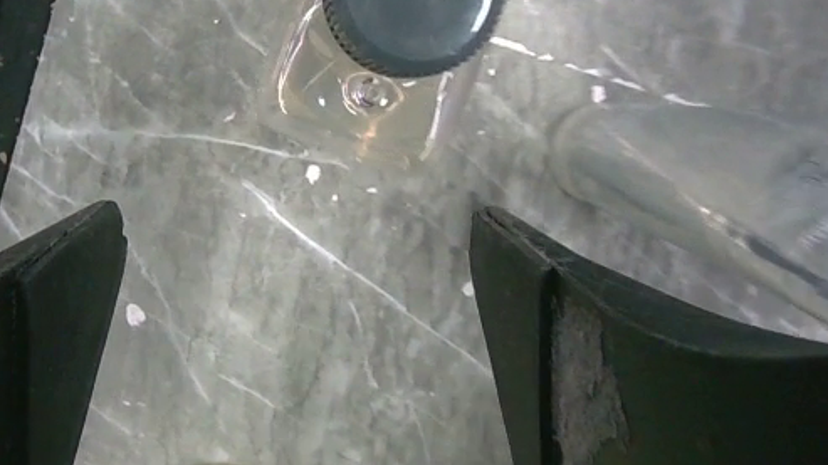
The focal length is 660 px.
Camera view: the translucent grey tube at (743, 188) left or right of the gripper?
Confirmed: right.
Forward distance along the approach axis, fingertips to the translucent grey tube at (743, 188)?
2.7 cm in the pointing direction.
